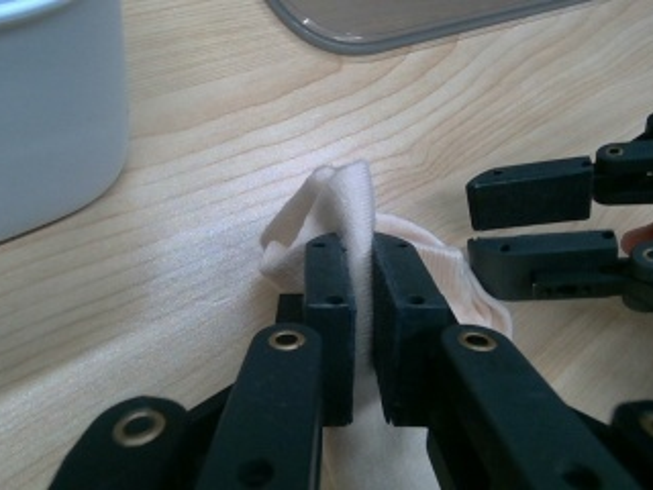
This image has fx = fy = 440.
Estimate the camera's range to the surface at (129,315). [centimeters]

~13.3 cm.

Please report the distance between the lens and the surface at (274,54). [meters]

~0.205 m.

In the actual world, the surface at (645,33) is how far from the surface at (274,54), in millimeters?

~297 mm.

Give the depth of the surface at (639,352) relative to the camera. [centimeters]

~18.7 cm.

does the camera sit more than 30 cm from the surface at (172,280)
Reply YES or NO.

NO.

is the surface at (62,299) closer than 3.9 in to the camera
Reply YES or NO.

NO.

